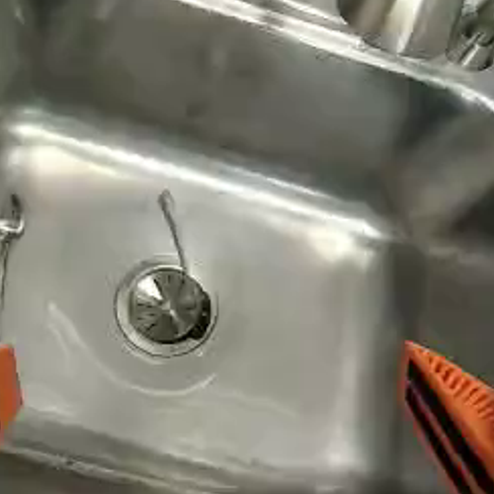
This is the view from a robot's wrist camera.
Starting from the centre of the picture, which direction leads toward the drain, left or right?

left

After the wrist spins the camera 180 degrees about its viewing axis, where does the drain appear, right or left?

right

